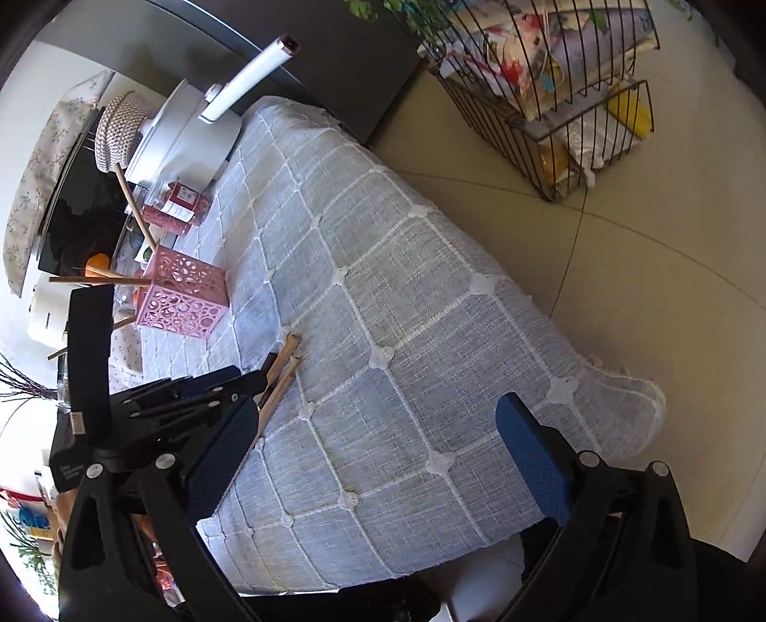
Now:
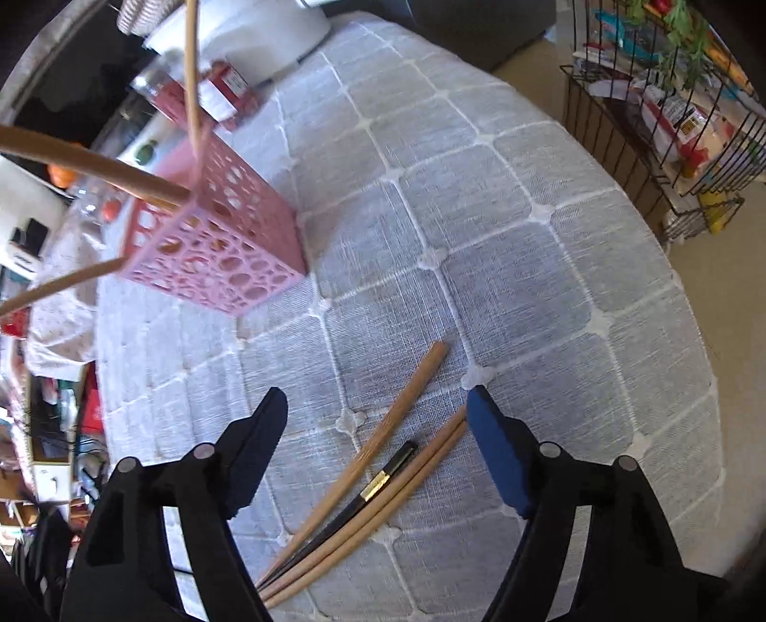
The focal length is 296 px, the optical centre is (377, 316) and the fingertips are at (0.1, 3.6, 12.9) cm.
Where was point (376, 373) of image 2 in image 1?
[251, 346]
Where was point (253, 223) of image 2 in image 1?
[190, 286]
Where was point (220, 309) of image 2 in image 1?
[195, 336]
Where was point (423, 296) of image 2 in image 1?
[265, 298]
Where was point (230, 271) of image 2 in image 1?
[185, 312]
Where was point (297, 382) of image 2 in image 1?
[227, 364]
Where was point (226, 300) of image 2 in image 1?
[193, 329]
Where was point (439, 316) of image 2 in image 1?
[271, 306]
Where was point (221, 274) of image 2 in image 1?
[182, 314]
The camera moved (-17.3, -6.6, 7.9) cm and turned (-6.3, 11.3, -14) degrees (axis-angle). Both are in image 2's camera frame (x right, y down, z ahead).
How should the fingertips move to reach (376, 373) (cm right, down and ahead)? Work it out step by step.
Match in image 1: (251, 346)
Lens distortion: too large to triangulate
Estimated depth ≈ 16.0 cm
Right of the camera = (x − centre x) × depth ÷ focal length = (376 − 377) × 16.0 ÷ 296 = -0.1 cm
Down from the camera = (y − centre y) × depth ÷ focal length = (373 − 316) × 16.0 ÷ 296 = 3.1 cm
From the fingertips = (right, down, depth) − fingertips = (-0.1, 3.1, 16.0) − (0.1, 3.6, 12.9) = (-0.2, -0.5, 3.1) cm
Between the fingers? no
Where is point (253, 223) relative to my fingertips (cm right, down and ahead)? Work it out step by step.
Match in image 1: (190, 286)
Lens distortion: too large to triangulate
Estimated depth ≈ 14.6 cm
Right of the camera ≈ -6.8 cm
Down from the camera ≈ -5.1 cm
From the fingertips = (right, down, depth) − fingertips = (-6.8, -5.1, 14.6) − (0.1, 3.6, 12.9) = (-6.9, -8.7, 1.7) cm
Between the fingers? no
